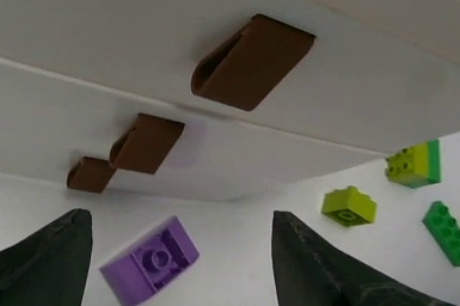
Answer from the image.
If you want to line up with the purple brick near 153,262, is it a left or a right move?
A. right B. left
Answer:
B
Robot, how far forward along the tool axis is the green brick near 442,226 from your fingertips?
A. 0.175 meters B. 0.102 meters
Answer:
A
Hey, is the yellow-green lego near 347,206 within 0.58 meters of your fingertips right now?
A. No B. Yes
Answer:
B
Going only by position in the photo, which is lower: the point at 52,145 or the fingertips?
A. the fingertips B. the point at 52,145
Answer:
A
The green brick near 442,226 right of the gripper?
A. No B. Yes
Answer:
B
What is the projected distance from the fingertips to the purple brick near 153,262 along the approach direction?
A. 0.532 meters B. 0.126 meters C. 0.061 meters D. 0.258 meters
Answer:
C
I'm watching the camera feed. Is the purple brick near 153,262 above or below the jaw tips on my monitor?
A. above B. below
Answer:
B
